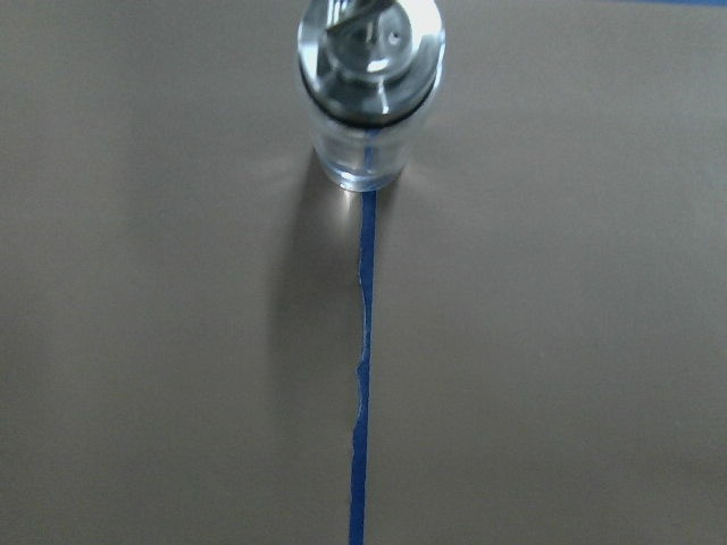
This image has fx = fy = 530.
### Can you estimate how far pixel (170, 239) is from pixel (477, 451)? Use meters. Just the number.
0.249

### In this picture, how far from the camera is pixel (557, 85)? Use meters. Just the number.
0.354

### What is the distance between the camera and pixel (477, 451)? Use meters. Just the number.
0.357

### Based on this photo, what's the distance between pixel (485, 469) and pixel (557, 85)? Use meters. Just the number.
0.264

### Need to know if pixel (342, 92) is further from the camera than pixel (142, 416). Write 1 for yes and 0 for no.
0

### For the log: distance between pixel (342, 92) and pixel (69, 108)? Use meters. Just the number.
0.235

